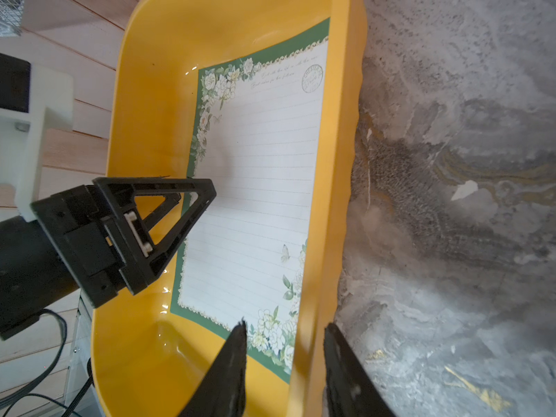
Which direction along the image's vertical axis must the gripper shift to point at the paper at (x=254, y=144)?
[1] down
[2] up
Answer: [2] up
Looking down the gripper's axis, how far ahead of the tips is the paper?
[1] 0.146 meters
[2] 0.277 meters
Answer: [1] 0.146 meters
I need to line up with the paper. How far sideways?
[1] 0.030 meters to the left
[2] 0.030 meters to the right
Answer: [1] 0.030 meters to the left
